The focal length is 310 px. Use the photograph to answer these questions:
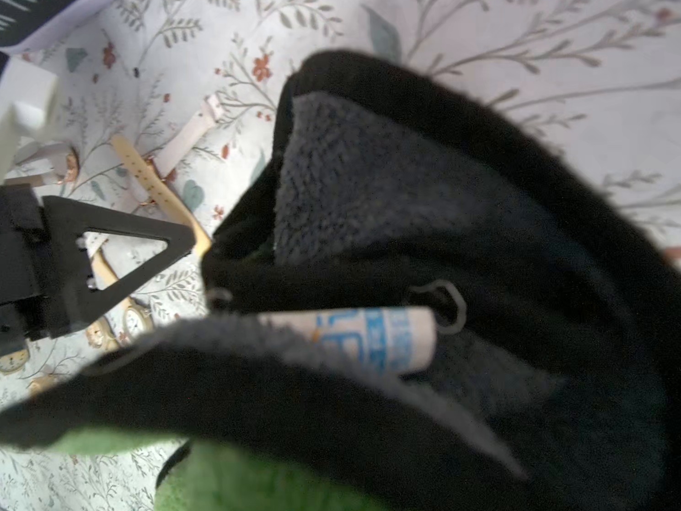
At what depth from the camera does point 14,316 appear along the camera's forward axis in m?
0.121

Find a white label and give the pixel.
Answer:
[374, 340]

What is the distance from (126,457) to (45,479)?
243mm

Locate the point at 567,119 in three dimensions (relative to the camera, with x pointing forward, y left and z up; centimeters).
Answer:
(12.7, -8.7, 5.0)

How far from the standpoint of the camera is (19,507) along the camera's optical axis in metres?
0.468

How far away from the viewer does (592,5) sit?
4.67 inches

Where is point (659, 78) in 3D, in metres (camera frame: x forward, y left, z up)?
(0.117, -0.110, 0.057)

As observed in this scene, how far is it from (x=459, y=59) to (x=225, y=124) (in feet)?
0.434

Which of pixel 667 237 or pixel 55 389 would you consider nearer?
pixel 55 389

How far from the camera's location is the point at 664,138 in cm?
11.9

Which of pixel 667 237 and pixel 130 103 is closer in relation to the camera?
pixel 667 237

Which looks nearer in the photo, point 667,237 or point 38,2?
point 667,237

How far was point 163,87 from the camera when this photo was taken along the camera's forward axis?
19.7 cm

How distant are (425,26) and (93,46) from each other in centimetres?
24.8

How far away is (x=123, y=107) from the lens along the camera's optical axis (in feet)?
0.707

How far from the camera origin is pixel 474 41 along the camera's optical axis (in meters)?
0.133

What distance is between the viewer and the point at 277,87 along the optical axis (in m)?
0.168

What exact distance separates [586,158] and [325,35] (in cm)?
12.6
